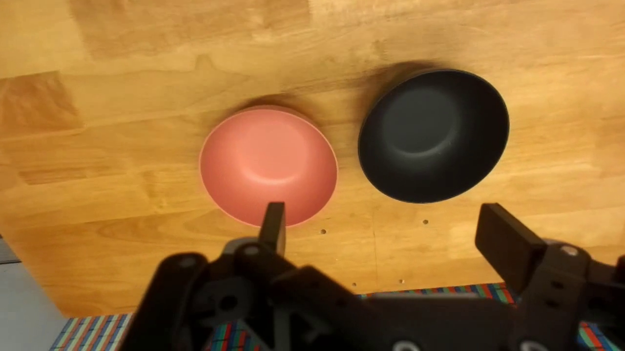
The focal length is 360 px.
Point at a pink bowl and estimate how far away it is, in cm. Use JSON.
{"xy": [267, 159], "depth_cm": 50.1}
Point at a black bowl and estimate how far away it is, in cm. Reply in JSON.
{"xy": [432, 139], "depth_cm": 48.0}
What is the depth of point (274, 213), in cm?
14.4
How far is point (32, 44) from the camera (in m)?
0.427
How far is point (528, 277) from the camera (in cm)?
12.5
